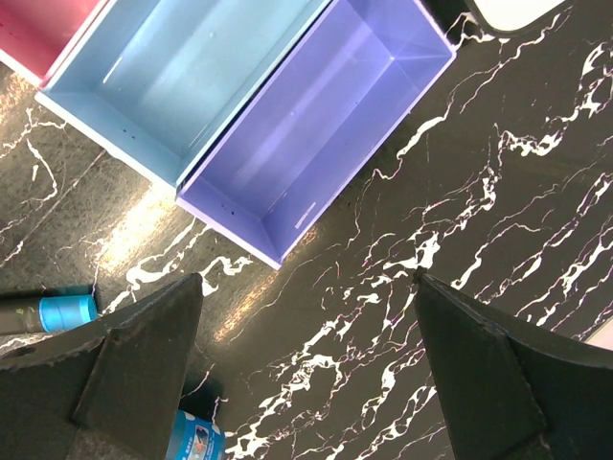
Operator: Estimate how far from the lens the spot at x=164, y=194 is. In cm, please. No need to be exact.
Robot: 28 cm
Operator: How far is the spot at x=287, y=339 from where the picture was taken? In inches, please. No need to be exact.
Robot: 14 in
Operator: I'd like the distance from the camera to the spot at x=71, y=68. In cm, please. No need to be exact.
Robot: 18 cm
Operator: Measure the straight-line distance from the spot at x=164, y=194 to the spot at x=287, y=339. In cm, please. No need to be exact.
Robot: 17 cm
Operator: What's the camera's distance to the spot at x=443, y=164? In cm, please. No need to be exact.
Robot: 32 cm
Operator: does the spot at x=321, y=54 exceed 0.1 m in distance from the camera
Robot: yep
